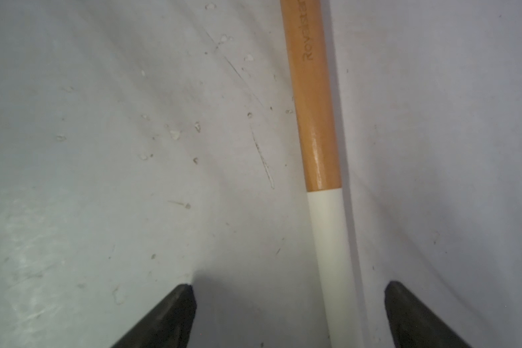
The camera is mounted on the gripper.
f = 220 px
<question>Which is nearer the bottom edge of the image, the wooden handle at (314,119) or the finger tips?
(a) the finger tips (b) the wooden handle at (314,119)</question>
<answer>a</answer>
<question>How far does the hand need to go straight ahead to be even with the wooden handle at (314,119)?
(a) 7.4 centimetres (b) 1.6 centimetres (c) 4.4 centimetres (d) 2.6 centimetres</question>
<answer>c</answer>
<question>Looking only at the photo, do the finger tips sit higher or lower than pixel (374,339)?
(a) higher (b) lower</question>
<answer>a</answer>
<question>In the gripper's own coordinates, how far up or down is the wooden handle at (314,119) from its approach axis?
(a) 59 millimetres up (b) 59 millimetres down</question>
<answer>a</answer>
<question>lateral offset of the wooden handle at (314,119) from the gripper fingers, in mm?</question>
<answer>12 millimetres to the right</answer>
